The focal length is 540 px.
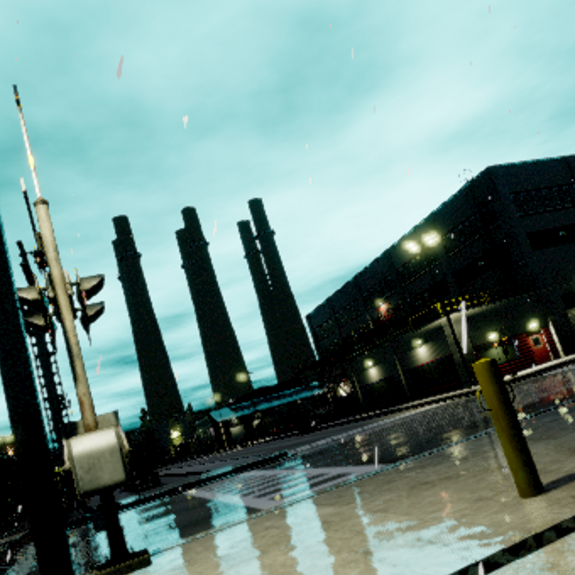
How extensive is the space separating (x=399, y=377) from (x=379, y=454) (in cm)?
2902

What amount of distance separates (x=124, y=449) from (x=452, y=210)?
4248 centimetres

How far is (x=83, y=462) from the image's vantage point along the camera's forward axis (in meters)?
6.41

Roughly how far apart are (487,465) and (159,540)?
6.93 m

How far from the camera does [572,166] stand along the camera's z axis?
43.6 metres

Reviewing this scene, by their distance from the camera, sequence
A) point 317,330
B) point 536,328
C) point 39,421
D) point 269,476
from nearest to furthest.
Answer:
point 39,421
point 269,476
point 536,328
point 317,330

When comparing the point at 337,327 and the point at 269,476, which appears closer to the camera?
the point at 269,476

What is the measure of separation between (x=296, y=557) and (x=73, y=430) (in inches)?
147

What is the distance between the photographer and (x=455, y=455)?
7.92 metres

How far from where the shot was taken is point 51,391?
73.8 ft

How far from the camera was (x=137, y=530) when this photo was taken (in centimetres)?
1325

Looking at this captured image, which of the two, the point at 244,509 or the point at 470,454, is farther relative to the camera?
the point at 244,509

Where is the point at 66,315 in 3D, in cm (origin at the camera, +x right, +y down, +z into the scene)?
(-302, 42, 744)

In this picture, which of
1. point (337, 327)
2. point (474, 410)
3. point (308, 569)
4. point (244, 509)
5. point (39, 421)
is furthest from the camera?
point (337, 327)

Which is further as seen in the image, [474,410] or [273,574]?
[474,410]

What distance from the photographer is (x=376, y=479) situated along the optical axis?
26.1 ft

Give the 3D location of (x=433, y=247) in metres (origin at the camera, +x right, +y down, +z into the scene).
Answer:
(13.15, -3.34, 48.76)

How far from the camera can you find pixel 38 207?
7826 millimetres

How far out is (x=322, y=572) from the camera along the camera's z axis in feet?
13.4

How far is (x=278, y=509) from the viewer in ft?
25.8

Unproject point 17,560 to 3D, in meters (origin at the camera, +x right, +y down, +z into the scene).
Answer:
(-6.87, 7.01, 13.42)

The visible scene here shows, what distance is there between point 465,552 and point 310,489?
26.2 feet

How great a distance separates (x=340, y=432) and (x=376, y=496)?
91.0ft
